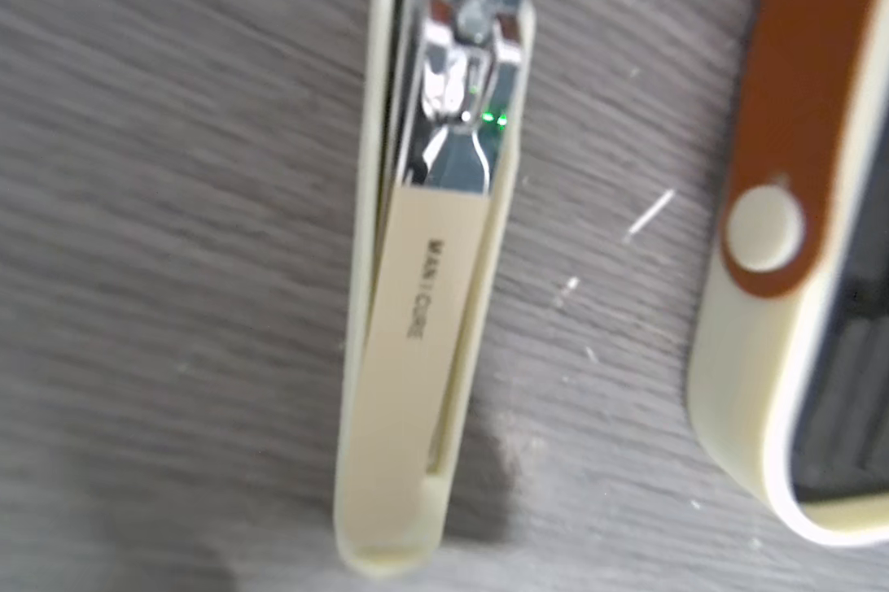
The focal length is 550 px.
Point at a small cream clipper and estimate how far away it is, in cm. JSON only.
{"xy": [466, 159], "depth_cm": 6.8}
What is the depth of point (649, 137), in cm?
8.3
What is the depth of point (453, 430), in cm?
8.7
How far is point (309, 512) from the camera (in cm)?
9.2
